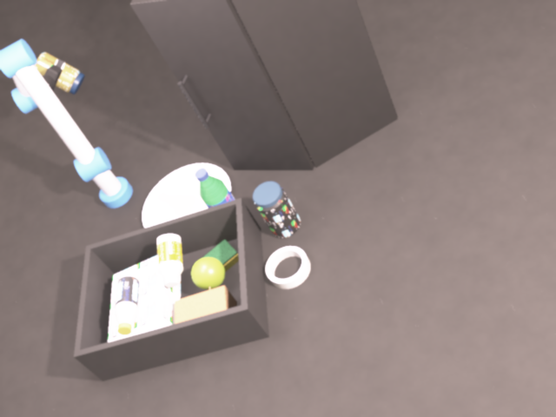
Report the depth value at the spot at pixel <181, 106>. 2.24 m
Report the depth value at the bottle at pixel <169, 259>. 1.71 m
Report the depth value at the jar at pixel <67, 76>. 2.12 m
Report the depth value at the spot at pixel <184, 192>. 2.01 m
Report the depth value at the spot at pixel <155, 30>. 1.64 m
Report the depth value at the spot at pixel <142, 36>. 2.54 m
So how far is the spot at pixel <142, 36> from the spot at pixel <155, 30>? 0.93 m
